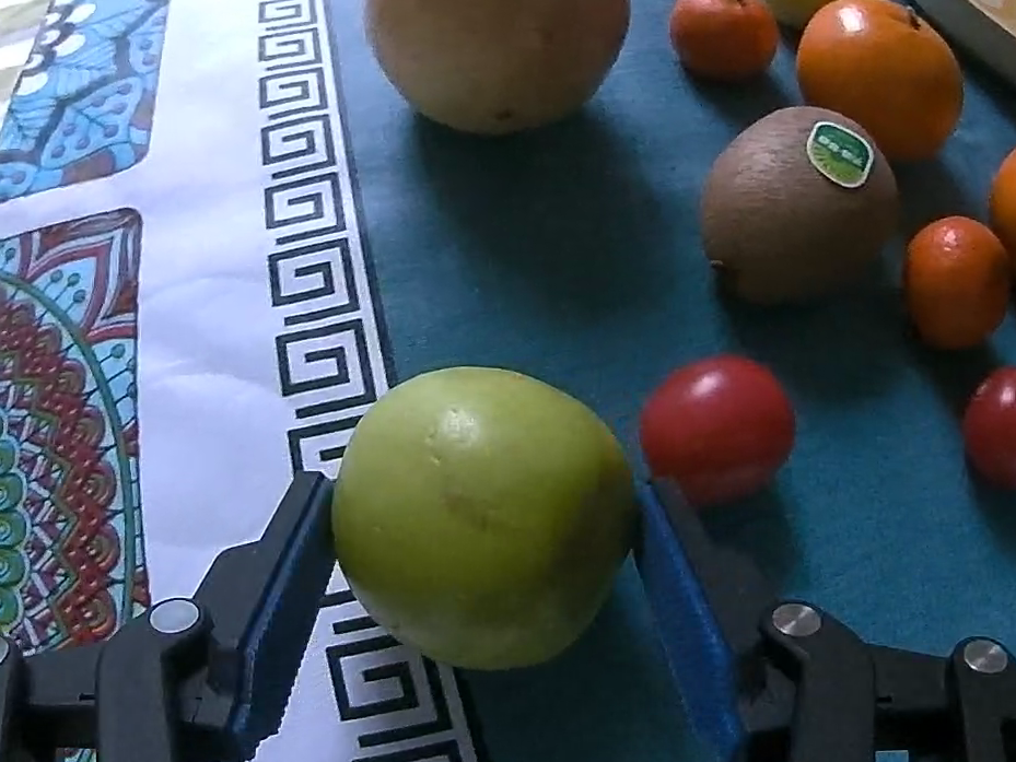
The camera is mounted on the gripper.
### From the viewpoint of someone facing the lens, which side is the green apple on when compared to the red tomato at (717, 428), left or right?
right

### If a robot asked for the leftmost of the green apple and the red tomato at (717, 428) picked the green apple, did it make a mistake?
no

